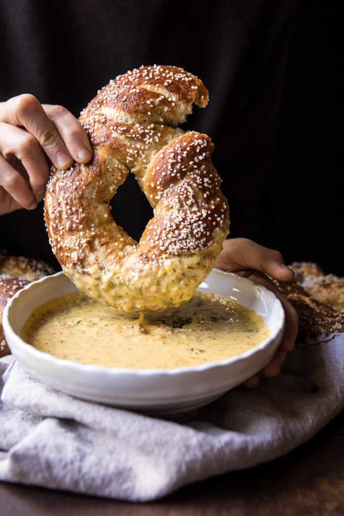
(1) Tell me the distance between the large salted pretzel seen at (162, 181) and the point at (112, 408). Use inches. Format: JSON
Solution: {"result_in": 6.9}
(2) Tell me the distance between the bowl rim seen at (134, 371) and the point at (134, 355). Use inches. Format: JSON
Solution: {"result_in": 2.0}
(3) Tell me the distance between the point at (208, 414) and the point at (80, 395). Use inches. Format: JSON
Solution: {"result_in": 3.9}
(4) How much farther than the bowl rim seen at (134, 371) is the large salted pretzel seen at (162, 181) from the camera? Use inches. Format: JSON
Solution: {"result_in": 3.5}
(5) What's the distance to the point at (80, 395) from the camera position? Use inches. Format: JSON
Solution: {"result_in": 21.0}
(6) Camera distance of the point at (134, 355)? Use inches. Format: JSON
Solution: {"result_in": 22.0}
